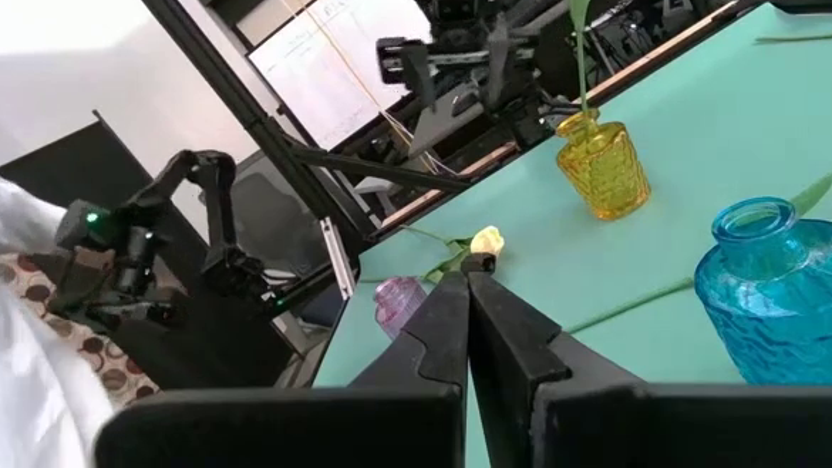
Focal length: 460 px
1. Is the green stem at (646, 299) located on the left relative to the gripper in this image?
No
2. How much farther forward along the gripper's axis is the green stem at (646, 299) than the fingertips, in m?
0.205
